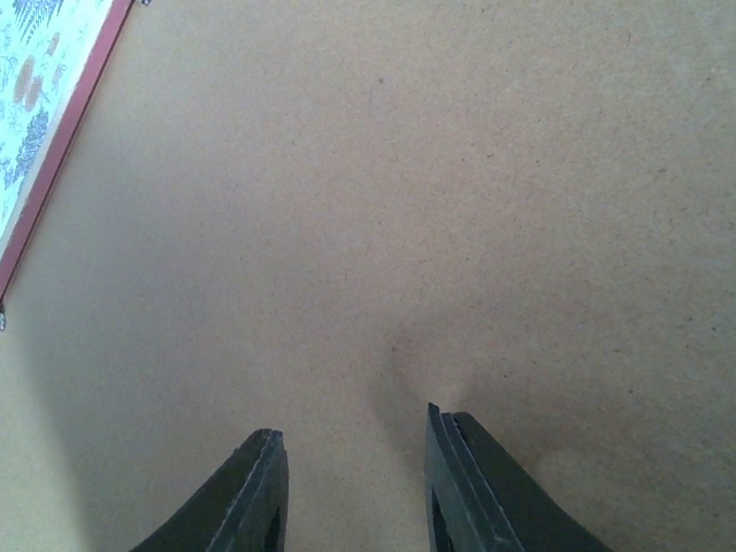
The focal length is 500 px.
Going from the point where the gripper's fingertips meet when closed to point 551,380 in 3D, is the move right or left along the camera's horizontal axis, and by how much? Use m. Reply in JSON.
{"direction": "right", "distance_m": 0.035}

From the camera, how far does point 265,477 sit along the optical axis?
0.071 metres

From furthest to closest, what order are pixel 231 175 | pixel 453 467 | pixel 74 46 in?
pixel 74 46, pixel 231 175, pixel 453 467

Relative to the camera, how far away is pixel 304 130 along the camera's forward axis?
147mm

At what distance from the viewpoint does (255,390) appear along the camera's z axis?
0.455ft

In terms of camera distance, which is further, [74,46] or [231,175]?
[74,46]

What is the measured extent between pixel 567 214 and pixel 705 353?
1.28 inches

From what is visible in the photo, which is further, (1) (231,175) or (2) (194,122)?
(2) (194,122)

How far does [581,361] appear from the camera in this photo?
0.088 m

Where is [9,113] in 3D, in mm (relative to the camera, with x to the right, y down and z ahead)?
(-290, -132, 386)

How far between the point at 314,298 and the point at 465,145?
0.054m

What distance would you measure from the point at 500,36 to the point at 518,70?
0.035ft

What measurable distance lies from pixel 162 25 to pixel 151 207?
8.8cm

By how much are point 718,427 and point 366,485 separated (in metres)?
0.068

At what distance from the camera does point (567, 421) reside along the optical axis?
0.288ft

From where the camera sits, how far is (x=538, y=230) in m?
0.097

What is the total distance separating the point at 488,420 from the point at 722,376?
0.128ft

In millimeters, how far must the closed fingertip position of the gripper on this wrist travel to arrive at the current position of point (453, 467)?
27

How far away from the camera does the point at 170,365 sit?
16.6 cm

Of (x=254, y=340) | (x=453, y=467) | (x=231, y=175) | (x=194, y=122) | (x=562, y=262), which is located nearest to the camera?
(x=453, y=467)

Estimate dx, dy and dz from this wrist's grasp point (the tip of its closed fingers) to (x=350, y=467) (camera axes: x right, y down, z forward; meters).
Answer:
(-0.002, 0.010, 0.019)

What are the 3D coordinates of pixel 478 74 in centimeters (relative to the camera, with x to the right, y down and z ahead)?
(2.5, -4.6, 11.3)

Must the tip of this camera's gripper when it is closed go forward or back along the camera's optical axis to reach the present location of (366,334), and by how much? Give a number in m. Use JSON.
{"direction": "forward", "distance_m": 0.024}

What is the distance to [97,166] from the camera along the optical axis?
234 millimetres

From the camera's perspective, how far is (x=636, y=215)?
0.286ft

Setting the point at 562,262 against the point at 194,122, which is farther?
the point at 194,122

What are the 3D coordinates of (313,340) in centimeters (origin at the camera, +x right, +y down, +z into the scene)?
(-1.4, 1.7, 12.9)
